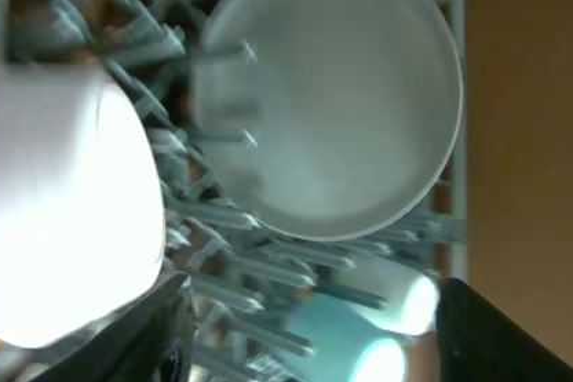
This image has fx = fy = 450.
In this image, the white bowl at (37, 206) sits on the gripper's left.
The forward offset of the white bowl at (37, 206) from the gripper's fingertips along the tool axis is 7.3 centimetres.
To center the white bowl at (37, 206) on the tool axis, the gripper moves 10.6 centimetres to the left and 2.6 centimetres down.
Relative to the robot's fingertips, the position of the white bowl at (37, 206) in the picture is higher.
